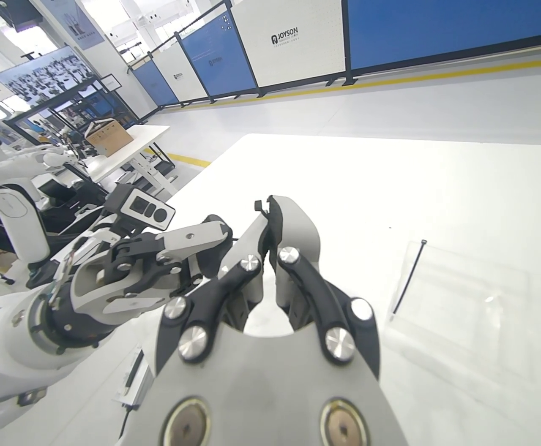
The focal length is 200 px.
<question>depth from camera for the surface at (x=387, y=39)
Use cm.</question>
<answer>around 173.0 cm</answer>
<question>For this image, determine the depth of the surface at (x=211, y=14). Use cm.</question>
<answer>around 245.1 cm</answer>
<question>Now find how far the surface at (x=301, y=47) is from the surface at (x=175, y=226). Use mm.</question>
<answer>around 2609 mm</answer>
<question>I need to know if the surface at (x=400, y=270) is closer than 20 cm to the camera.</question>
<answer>nope</answer>
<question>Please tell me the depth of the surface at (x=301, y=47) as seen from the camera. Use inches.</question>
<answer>around 84.5 in</answer>
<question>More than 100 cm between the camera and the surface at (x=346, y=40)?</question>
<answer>yep</answer>
